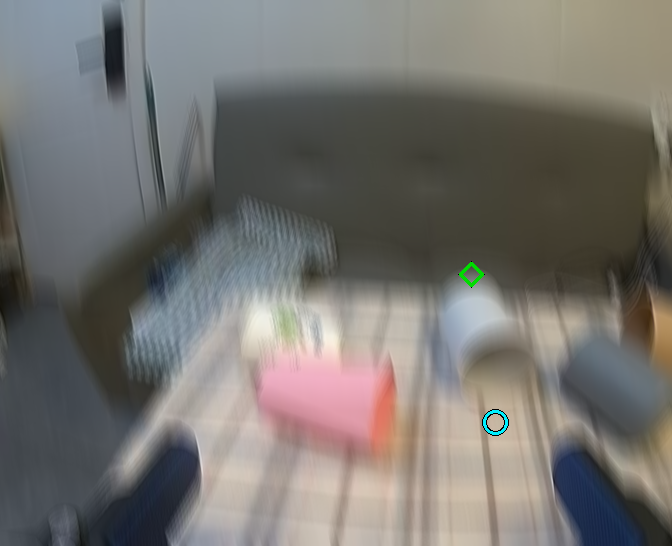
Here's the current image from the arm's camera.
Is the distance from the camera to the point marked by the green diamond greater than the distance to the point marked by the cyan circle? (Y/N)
Y.

